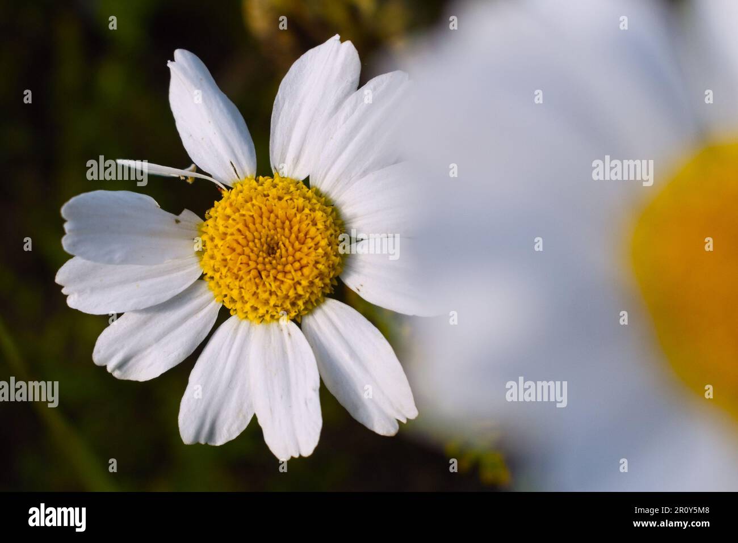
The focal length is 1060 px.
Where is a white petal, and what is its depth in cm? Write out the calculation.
Pixel: (124, 283)
Endpoints: (62, 289), (199, 276)
Span in pixels = sqrt((199 - 62)^2 + (289 - 276)^2) = 138 px
Actual span ≈ 1.2 cm
Distance from the camera = focal length * actual span / span in pixels = 1060 * 1.2 / 138 = 9.2 cm
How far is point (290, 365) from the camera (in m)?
0.09
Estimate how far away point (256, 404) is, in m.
0.09
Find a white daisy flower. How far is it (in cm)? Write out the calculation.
Pixel: (260, 257)
Endpoints: (201, 440), (331, 38)
Span in pixels = sqrt((331 - 201)^2 + (440 - 38)^2) = 422 px
Actual span ≈ 3.6 cm
Distance from the camera = focal length * actual span / span in pixels = 1060 * 3.6 / 422 = 9.0 cm
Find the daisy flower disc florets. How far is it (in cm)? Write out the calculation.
Pixel: (272, 248)
Endpoints: (245, 318), (297, 181)
Span in pixels = sqrt((297 - 245)^2 + (318 - 181)^2) = 147 px
Actual span ≈ 1.3 cm
Distance from the camera = focal length * actual span / span in pixels = 1060 * 1.3 / 147 = 9.4 cm
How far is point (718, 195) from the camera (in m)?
0.07
